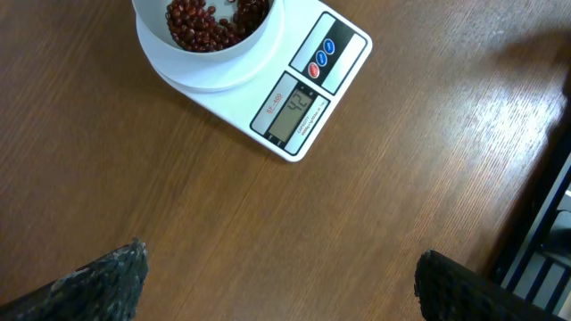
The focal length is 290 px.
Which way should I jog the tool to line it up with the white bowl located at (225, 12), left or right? The white bowl located at (225, 12)? left.
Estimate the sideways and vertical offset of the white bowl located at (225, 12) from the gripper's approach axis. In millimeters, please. Shift 57 millimeters left and 78 millimeters up.
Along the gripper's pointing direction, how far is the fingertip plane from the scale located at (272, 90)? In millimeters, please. Around 219 millimeters forward.
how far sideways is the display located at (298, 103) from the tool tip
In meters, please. 0.013 meters right, more or less.
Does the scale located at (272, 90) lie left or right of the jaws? I'd say left.
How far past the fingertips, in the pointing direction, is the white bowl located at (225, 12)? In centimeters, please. About 23.5 centimeters along the axis.
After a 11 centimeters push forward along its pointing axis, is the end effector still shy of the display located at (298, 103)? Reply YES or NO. YES
